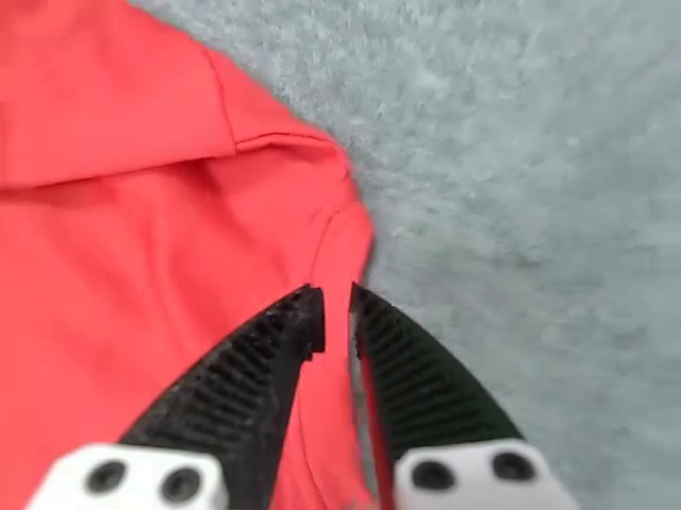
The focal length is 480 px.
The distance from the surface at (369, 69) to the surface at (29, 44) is 137 mm.
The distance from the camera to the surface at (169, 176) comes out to 188 mm.
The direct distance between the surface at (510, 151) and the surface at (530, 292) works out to 62 mm.
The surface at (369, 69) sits 204 mm from the camera.
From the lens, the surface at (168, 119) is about 185 mm away.
